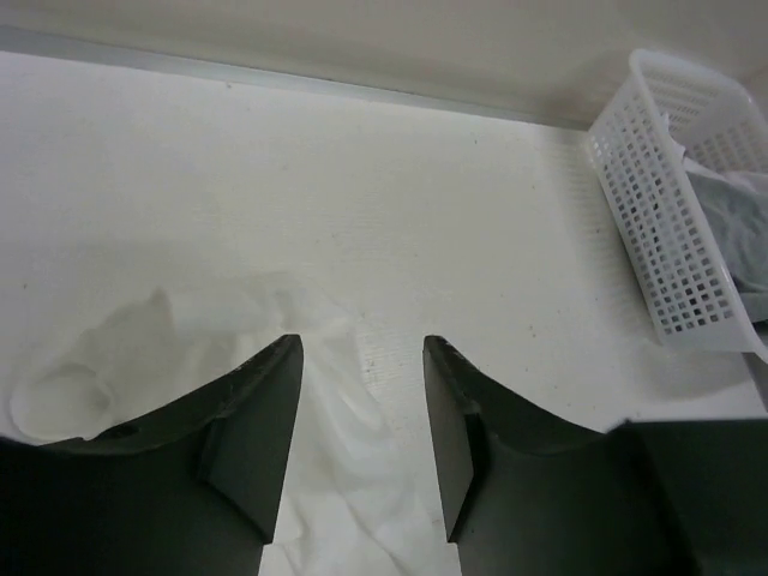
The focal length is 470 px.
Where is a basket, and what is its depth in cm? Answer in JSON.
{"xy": [697, 311], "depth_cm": 45.2}
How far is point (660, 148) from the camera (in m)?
0.47
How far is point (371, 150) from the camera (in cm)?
42.4
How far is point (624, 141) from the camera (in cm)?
51.0
